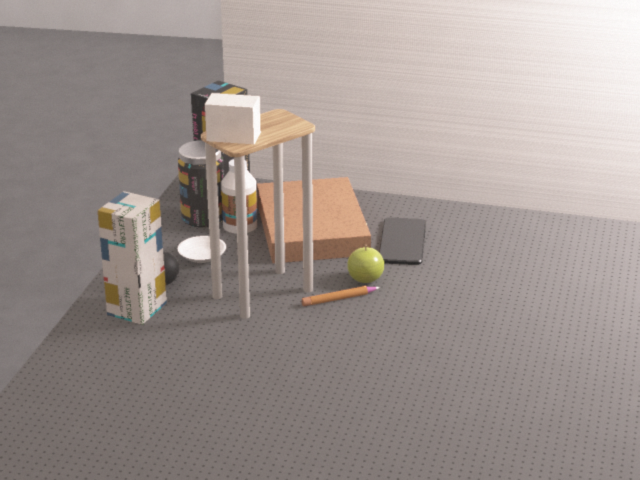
**What's the actual width across the block located at (232, 118)? Tell me briefly.**
About 0.08 meters, judging by the image.

**Let me know the depth of the block located at (232, 118). Tell me briefly.**
It's about 2.00 meters away.

